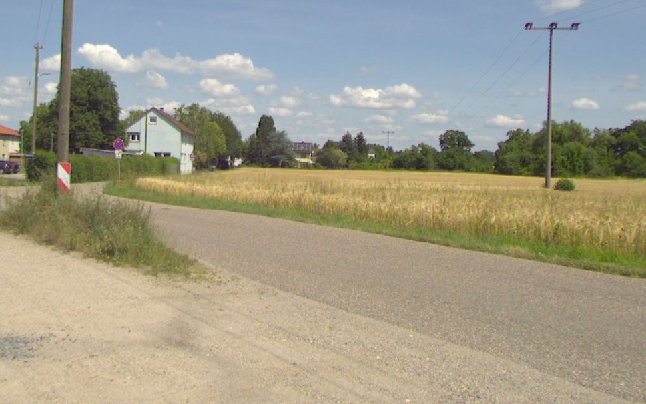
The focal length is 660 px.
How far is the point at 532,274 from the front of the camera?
8.91 metres

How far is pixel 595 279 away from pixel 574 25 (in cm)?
4994

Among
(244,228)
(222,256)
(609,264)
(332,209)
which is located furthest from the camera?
(332,209)

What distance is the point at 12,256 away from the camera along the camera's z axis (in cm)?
887

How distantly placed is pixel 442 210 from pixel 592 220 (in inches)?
134

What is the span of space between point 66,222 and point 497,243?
7.19 meters

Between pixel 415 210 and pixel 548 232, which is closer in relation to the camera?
pixel 548 232

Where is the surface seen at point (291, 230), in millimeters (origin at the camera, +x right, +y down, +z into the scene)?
(-620, 503, 12678)

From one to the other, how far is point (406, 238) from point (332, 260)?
3126mm

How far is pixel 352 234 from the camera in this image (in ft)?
40.4

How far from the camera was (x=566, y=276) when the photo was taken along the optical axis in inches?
348

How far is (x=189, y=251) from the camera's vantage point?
31.7ft

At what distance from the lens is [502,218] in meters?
13.5

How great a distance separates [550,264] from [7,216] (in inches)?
370

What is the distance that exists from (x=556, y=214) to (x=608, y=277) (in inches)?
145

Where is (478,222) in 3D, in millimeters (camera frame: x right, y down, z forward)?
(3051, 359, 14180)

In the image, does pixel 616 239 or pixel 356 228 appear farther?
pixel 356 228

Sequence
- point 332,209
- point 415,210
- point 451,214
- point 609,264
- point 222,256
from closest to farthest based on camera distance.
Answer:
point 222,256 → point 609,264 → point 451,214 → point 415,210 → point 332,209

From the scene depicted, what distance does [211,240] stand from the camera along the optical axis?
36.1 feet

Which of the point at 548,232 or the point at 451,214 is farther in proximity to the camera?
the point at 451,214

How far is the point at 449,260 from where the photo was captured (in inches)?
384

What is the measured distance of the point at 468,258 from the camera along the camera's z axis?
10019 millimetres

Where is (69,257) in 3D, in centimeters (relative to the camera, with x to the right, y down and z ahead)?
(-355, 77, 892)
